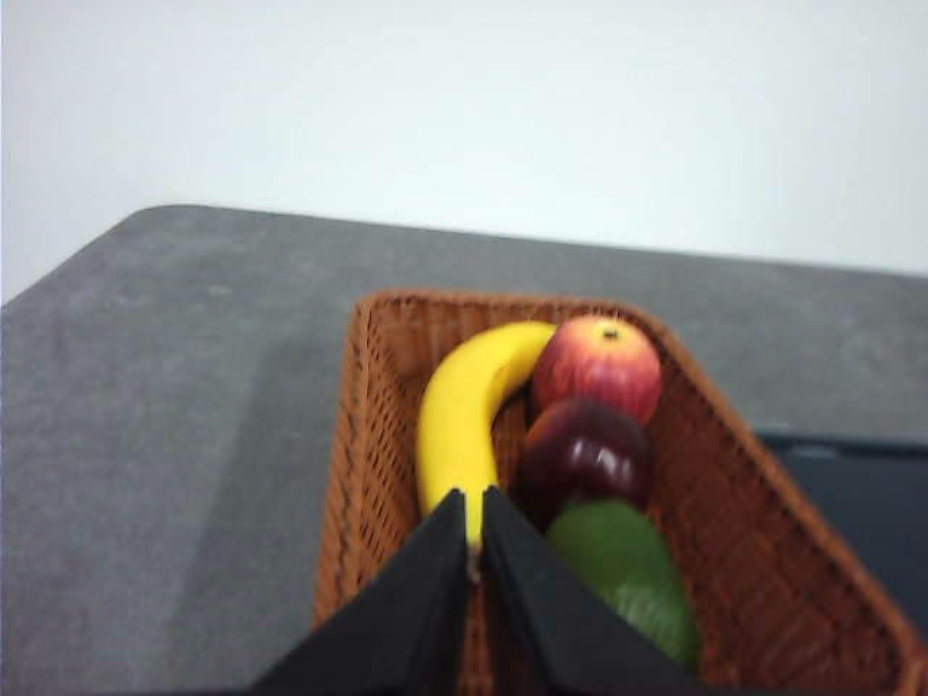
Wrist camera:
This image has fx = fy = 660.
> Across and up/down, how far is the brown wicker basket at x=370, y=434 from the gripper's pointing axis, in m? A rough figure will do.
Shift 0.05 metres left and 0.06 metres down.
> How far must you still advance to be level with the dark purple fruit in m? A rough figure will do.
0.15 metres along the approach axis.
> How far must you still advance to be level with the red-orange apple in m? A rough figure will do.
0.21 metres along the approach axis.
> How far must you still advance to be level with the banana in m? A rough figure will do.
0.19 metres along the approach axis.
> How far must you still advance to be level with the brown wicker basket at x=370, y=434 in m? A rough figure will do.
0.15 metres along the approach axis.
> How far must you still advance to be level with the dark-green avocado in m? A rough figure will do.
0.08 metres along the approach axis.
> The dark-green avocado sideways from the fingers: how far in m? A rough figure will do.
Around 0.05 metres right.
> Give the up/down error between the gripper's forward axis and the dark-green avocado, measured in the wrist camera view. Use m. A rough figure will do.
Go 0.08 metres down.
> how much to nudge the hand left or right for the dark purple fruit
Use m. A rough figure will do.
Estimate: 0.05 metres right.
